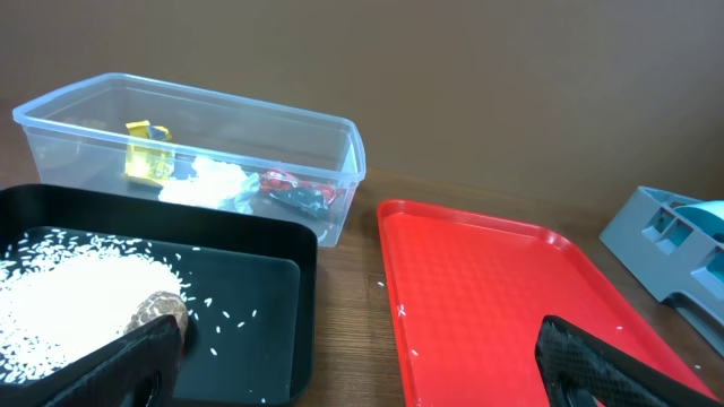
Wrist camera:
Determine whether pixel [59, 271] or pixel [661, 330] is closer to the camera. pixel [59, 271]
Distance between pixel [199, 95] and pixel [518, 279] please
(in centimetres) 45.9 cm
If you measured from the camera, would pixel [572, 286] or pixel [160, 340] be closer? pixel [160, 340]
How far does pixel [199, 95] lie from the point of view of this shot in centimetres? 46.6 cm
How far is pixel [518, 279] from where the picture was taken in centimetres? 44.2 cm
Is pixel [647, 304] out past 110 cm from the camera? no
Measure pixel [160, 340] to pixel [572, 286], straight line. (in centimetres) 49.0 cm
